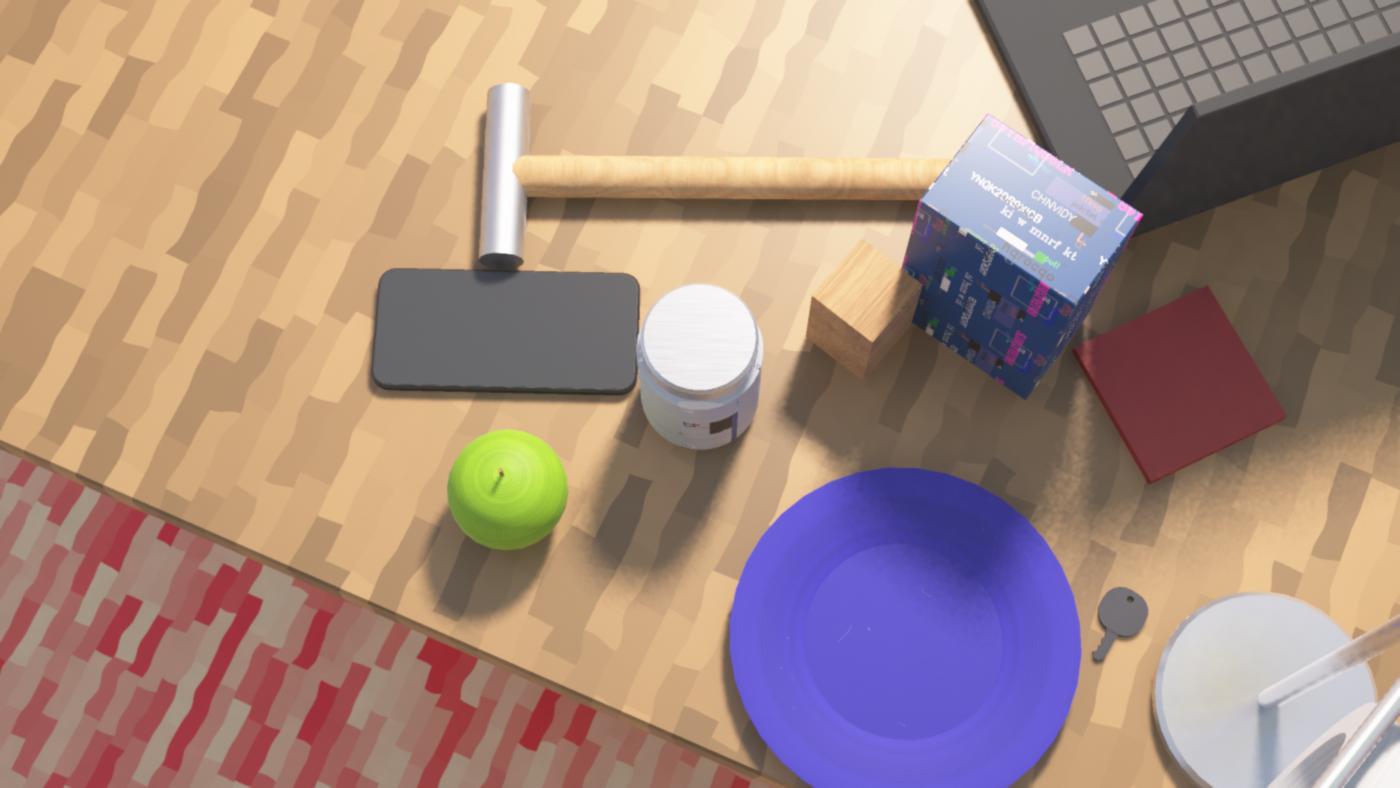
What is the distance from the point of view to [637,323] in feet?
3.621

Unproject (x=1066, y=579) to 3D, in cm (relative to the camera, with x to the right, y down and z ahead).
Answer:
(20.5, 10.4, 104.8)

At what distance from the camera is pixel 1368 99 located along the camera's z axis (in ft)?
3.304

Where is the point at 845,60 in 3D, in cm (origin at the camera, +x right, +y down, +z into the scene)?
(9.1, -20.8, 116.5)

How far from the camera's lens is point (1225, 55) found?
115.1cm

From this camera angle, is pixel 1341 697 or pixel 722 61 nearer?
pixel 1341 697

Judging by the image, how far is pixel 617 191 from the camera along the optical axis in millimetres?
1119

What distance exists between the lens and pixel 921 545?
1065 millimetres

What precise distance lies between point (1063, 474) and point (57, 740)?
49.10 inches

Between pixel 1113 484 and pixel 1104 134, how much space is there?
21.7 cm

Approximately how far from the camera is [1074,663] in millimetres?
1033

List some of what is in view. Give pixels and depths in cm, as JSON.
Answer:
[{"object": "box", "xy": [1012, 254], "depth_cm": 95.6}, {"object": "hammer", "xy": [658, 177], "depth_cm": 111.4}]

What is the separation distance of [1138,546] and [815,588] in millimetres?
187

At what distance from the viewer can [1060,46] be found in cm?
115.4

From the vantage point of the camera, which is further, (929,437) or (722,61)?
(722,61)

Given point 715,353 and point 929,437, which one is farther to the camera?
point 929,437

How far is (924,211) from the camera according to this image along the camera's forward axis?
97.2 cm

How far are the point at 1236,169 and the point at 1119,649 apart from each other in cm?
27.7
